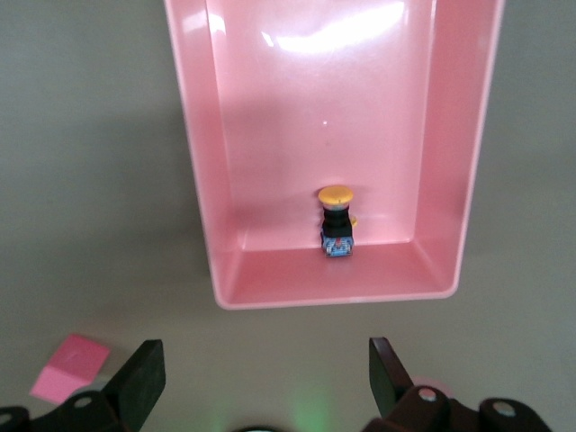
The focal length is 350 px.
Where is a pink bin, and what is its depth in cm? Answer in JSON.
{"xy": [310, 94], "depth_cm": 36.5}
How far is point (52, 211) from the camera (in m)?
0.424
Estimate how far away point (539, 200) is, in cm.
41.7
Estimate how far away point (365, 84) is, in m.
0.360
